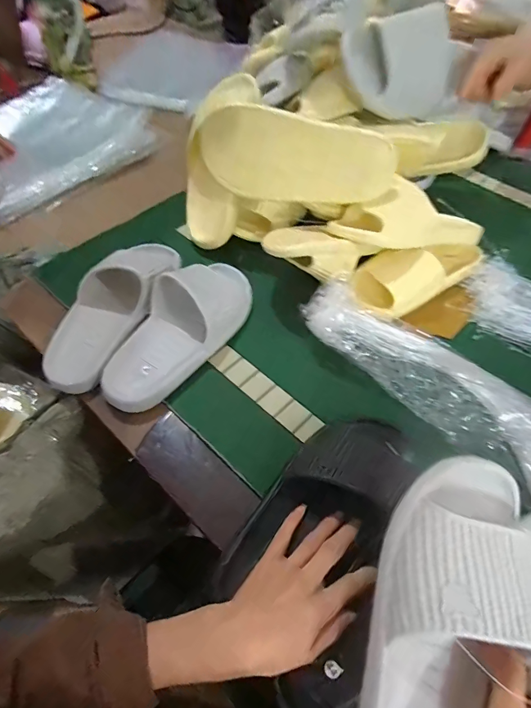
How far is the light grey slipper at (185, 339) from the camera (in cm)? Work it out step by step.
Edge pixels: (107, 402), (239, 270)
Actual size across the view ≈ 24.6 cm
Size in the image = √((239 - 107)² + (402 - 270)²) = 187 px
Focal length ≈ 370 px
Distance = focal length · actual size / size in the image = 370 · 24.6 / 187 = 48.7 cm
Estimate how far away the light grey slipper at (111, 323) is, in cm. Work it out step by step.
Edge pixels: (153, 243), (54, 387)
Actual size across the view ≈ 23.3 cm
Size in the image = √((153 - 54)² + (387 - 243)²) = 175 px
Distance = focal length · actual size / size in the image = 370 · 23.3 / 175 = 49.3 cm
